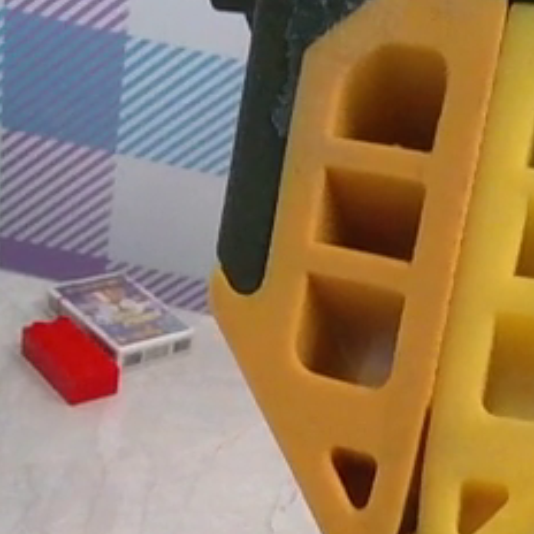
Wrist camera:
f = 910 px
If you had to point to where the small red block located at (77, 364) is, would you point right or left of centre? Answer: Left.
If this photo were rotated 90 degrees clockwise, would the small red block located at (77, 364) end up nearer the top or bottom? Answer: Top.
